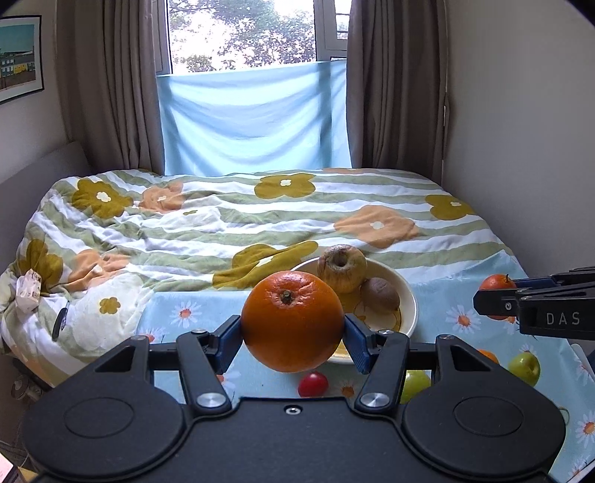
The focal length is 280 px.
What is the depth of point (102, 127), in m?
1.174
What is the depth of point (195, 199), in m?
1.118
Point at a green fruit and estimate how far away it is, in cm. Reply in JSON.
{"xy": [418, 381], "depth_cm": 23.9}
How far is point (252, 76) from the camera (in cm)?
128.6
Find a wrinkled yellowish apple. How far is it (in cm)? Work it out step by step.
Position in the image: (341, 263)
Edge pixels: (325, 250), (361, 283)
Span in the image = √((361 - 325)² + (283 - 250)²) = 49 px
Physical span ≈ 6.9 cm
Distance = focal length × physical span / span in the image = 280 × 6.9 / 49 = 39.4 cm
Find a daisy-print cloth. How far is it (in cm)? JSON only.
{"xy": [445, 299], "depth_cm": 39.1}
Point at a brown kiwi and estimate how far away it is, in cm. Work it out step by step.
Position in the image: (379, 295)
Edge pixels: (360, 295), (398, 295)
Span in the image = 398 - 360 = 38 px
Physical span ≈ 5.3 cm
Distance = focal length × physical span / span in the image = 280 × 5.3 / 38 = 39.1 cm
